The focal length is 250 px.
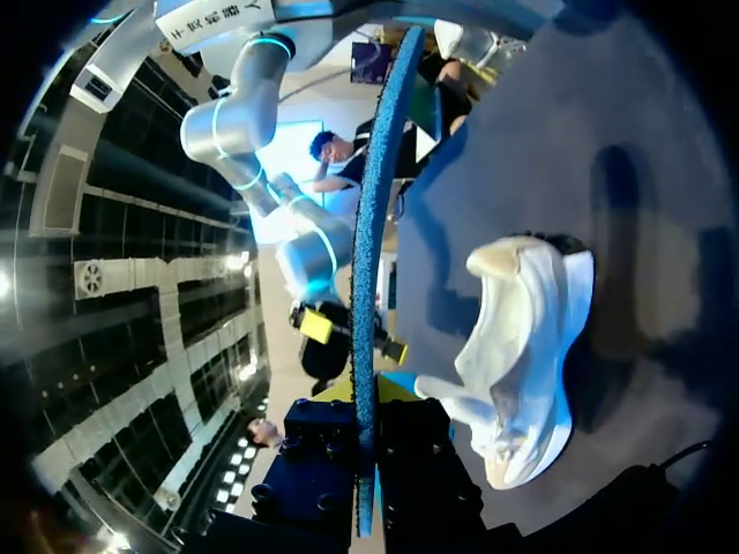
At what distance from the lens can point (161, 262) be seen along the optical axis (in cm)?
321.8

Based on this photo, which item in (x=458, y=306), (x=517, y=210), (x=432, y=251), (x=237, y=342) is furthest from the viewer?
(x=237, y=342)

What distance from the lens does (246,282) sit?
5.826 metres

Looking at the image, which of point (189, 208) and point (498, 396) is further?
point (189, 208)

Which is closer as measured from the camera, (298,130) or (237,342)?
(298,130)

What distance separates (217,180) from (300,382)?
4.871 m

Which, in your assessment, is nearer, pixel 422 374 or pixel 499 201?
pixel 499 201

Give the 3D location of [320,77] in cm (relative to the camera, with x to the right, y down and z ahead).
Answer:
(-51.4, -223.0, 192.8)

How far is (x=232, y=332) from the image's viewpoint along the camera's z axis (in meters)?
5.414

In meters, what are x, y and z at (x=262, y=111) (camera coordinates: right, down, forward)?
(-0.183, -0.298, 0.319)

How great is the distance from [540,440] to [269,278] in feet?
8.253

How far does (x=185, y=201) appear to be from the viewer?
368.4 cm

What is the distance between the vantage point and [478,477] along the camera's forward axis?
29.3cm

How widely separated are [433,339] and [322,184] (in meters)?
1.191

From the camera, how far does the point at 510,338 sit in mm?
228

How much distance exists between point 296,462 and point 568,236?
0.940 feet

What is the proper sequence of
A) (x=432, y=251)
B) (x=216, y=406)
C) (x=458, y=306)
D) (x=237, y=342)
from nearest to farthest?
1. (x=458, y=306)
2. (x=432, y=251)
3. (x=216, y=406)
4. (x=237, y=342)

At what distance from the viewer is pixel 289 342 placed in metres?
2.543

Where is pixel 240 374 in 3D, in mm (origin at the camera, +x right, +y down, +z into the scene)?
(-3404, 2471, 5597)

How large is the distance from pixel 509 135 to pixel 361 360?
368mm

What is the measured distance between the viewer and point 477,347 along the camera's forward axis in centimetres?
22.5

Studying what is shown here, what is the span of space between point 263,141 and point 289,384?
8.872 ft

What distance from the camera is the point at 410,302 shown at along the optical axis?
0.844 meters
